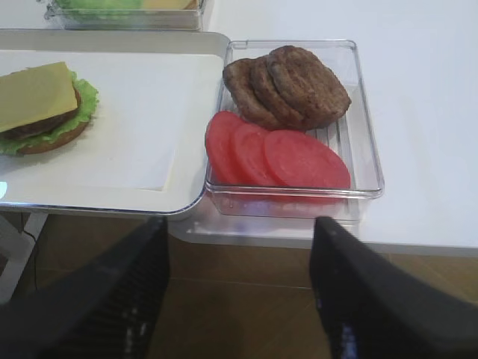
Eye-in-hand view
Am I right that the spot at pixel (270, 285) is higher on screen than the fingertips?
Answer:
No.
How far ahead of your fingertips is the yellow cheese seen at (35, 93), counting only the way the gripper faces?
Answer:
That'd be 24.7 cm.
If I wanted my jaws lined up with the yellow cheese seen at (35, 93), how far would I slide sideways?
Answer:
I'd say 19.3 cm left.
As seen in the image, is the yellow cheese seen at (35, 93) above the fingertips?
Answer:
Yes.
